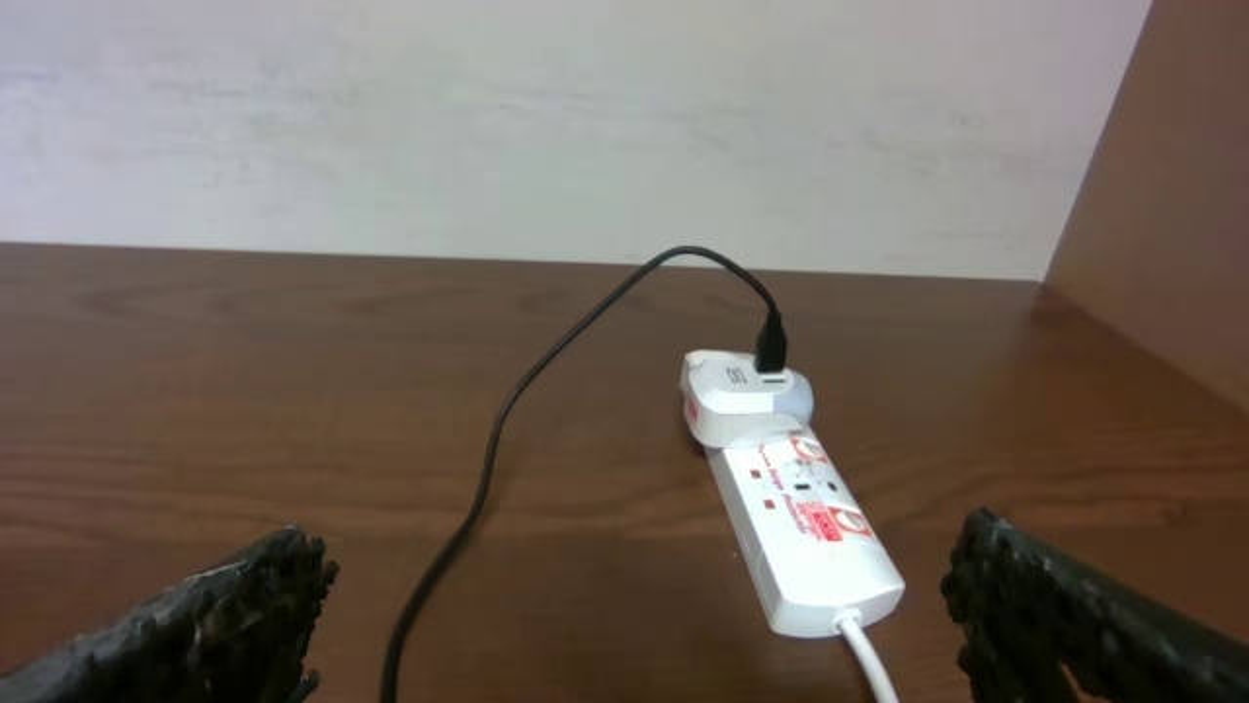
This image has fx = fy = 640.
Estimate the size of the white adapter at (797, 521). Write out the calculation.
Physical size ≈ 15.8 cm
Edges: (717, 352), (847, 627)
Size in the image = √((847 - 717)² + (627 - 352)²) = 304 px
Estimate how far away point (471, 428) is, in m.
0.390
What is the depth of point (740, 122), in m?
0.575
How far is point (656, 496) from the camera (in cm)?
35.3
